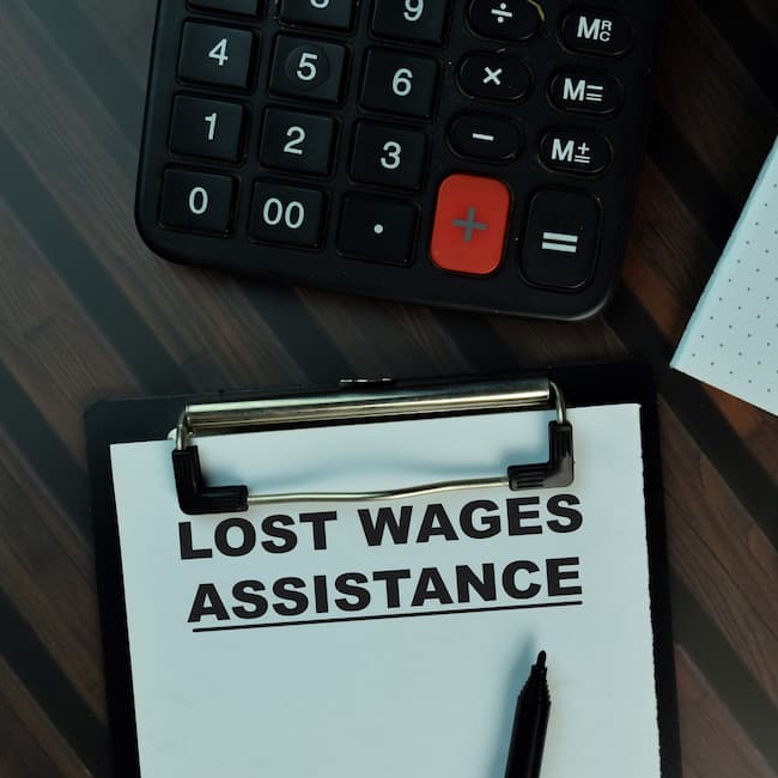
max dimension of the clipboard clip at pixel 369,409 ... 11.2 centimeters.
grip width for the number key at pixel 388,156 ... 2.0 centimeters.
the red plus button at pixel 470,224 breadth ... 2.0 centimeters.
